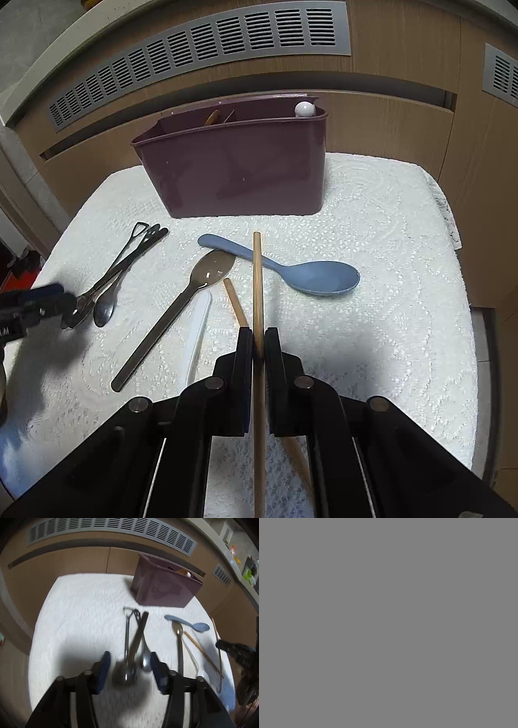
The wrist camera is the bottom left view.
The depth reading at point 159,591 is 0.20 m.
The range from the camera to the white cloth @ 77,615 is 0.17 m.
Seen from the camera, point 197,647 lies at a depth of 0.20 m.
